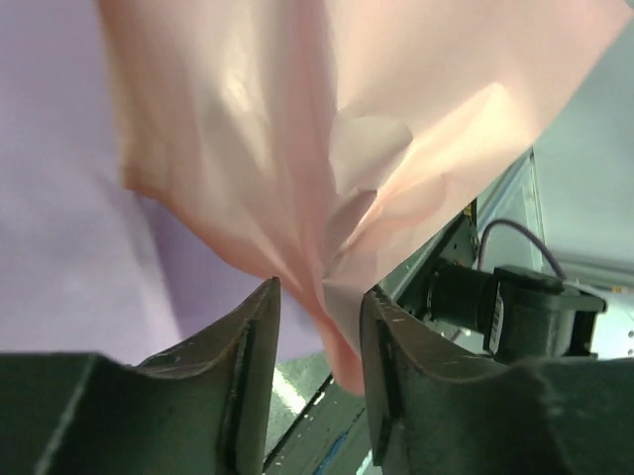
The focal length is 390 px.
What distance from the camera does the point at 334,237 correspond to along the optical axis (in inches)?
5.14

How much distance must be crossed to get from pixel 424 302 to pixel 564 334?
0.128m

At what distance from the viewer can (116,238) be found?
0.638 ft

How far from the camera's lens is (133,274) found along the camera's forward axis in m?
0.204

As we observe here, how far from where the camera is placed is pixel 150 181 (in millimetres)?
193

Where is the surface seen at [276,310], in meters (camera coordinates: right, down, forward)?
(-0.016, 0.025, 0.137)

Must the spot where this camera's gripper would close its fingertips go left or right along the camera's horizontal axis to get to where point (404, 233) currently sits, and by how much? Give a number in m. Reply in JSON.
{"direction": "right", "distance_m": 0.030}

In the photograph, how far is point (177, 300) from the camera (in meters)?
0.225

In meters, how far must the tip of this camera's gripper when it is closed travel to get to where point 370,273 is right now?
0.025

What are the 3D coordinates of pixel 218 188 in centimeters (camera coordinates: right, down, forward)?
(-4.4, -2.1, 16.4)

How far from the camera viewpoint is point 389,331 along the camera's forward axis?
3.63 inches

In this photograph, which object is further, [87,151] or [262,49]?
[87,151]

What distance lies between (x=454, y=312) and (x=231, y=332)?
1.081 feet

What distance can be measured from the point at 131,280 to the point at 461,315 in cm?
29.6

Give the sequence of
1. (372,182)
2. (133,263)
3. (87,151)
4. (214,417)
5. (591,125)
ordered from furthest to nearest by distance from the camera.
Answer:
(591,125) > (133,263) > (87,151) > (372,182) > (214,417)

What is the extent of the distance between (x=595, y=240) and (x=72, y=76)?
2.376ft

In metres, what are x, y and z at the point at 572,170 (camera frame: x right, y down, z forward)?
(0.368, -0.101, 0.568)

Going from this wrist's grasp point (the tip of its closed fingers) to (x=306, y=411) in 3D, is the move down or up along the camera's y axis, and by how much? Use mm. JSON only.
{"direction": "down", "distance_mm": 124}

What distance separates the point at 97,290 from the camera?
193mm

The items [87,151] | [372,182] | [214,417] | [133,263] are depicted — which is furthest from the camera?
[133,263]

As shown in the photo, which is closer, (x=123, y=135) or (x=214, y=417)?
(x=214, y=417)

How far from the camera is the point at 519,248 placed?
604mm

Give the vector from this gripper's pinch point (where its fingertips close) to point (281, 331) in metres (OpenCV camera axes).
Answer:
(-0.028, 0.048, 0.131)

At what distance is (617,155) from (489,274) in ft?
1.010

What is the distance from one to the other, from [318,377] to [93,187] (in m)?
0.225

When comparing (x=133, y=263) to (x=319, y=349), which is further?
(x=319, y=349)

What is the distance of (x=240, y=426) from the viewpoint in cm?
7.8
